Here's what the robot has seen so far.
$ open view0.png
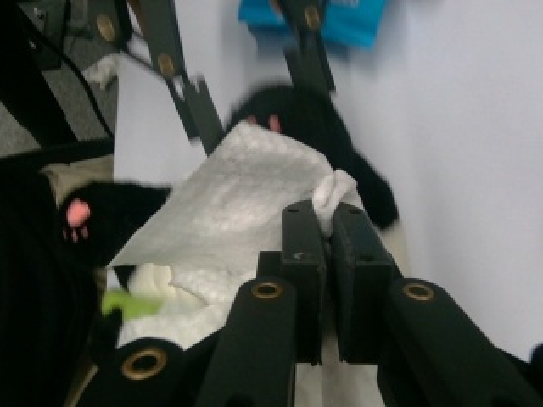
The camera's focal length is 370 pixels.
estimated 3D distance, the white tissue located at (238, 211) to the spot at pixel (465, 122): 9.2 in
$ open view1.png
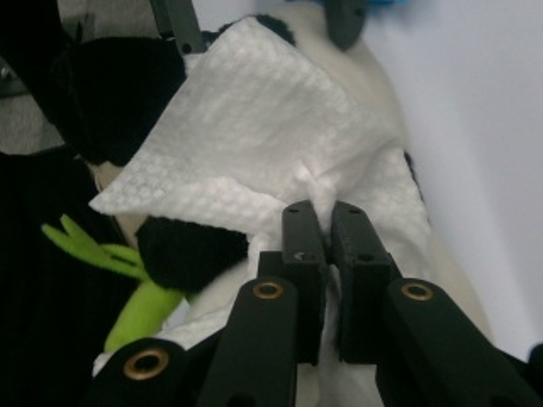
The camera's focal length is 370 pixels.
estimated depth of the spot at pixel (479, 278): 8.6 in
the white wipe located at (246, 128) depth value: 4.8 in
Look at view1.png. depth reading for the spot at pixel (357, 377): 3.3 in
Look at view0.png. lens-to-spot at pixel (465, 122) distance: 10.9 in
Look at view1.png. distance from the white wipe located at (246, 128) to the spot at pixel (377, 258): 2.6 in
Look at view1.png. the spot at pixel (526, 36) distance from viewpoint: 11.5 in
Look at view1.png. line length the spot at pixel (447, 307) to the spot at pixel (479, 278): 7.3 in
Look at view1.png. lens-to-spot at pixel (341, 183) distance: 4.9 in
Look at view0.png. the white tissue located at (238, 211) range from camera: 4.8 in
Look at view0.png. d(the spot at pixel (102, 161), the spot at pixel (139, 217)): 11.8 in
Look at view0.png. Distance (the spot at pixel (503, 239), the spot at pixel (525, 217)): 0.9 in
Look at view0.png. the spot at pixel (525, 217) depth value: 9.8 in
